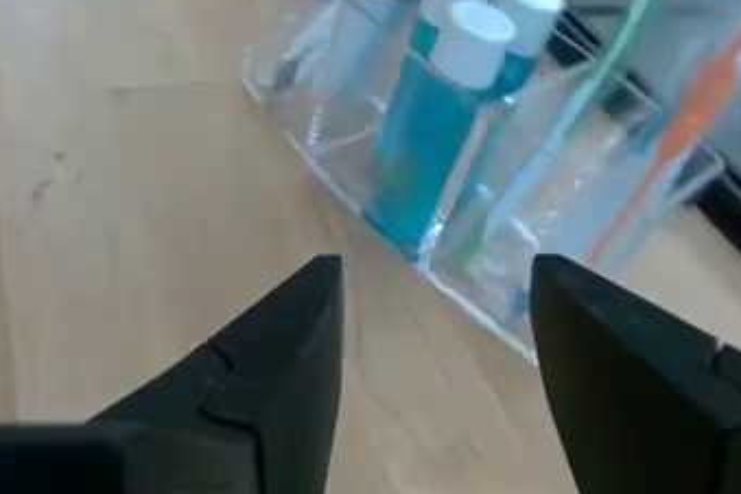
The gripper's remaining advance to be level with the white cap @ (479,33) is 127 millimeters.
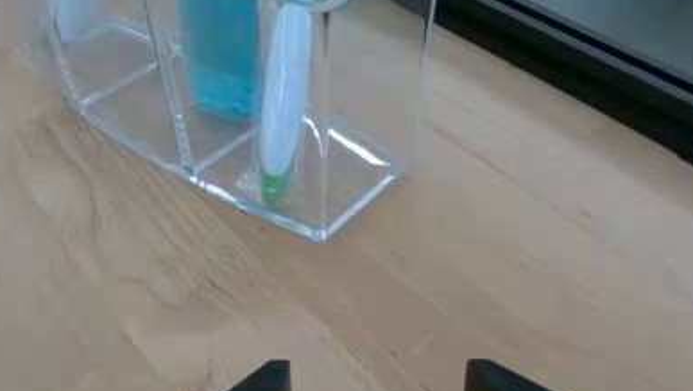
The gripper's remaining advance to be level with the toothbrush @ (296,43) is 96 millimeters.
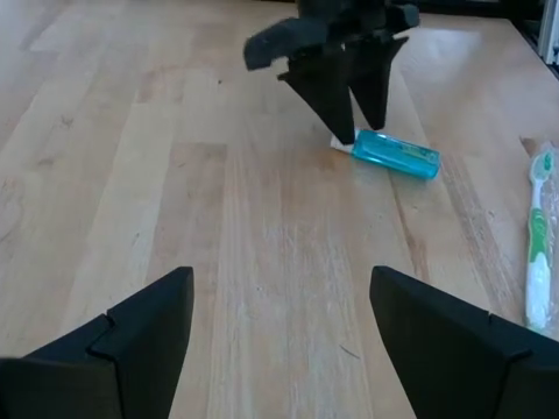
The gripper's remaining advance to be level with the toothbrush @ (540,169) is 220 millimeters.
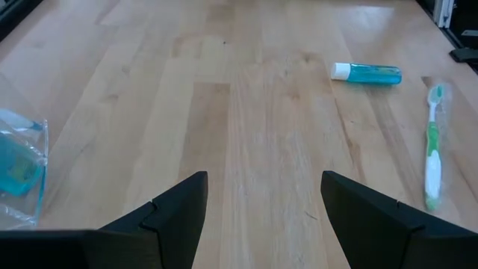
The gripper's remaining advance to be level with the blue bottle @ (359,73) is 240 millimeters.
